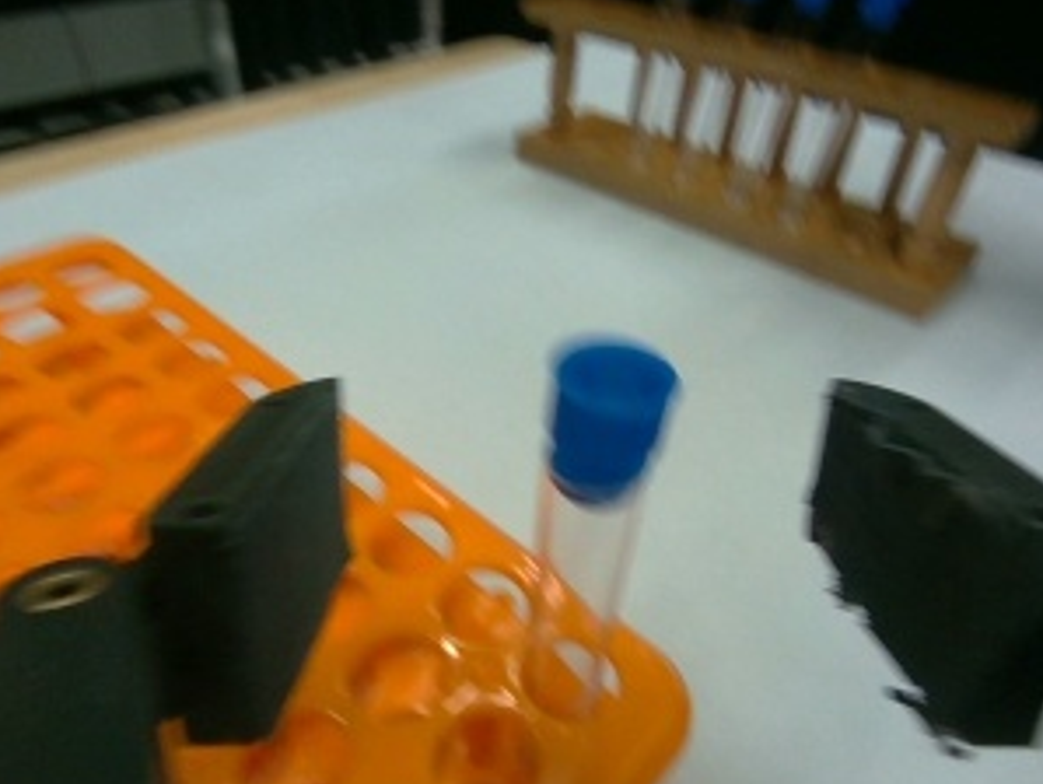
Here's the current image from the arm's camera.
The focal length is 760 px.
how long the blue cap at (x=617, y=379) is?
0.02 m

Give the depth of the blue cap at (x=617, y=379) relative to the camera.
0.10 m

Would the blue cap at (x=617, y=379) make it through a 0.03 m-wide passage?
Yes

